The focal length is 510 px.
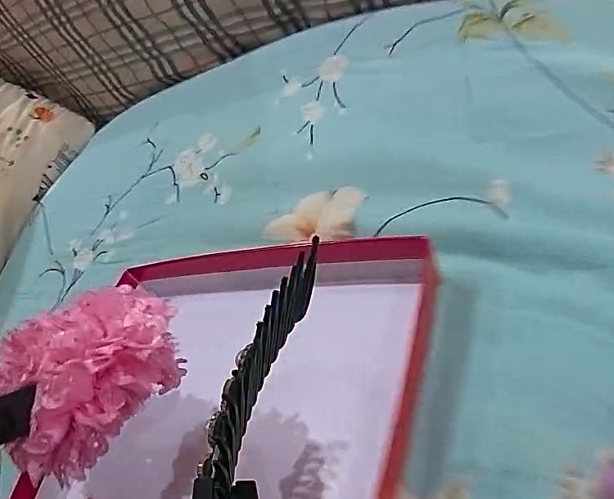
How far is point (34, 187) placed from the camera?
50.5cm

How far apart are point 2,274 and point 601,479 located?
1.787ft

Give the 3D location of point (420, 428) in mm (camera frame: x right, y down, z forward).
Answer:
(50, 72, 200)

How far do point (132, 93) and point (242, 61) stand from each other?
0.17m

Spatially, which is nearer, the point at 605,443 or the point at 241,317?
the point at 605,443

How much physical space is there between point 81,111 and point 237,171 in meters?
0.33

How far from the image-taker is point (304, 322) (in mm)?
266

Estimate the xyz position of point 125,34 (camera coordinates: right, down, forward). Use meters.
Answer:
(-0.170, -0.228, 0.462)

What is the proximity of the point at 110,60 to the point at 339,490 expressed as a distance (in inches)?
19.12

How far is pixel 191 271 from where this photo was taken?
0.31 meters

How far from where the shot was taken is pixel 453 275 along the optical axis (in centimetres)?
24.8

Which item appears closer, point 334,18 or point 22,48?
point 334,18

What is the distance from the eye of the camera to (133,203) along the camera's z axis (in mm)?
409

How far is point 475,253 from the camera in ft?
0.82

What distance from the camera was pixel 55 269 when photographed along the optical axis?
416 mm

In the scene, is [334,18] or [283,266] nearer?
[283,266]

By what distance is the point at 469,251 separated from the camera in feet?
0.83

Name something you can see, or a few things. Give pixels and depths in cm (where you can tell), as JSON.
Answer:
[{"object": "box", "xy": [361, 401], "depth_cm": 22.1}, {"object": "black hair comb", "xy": [266, 358]}]
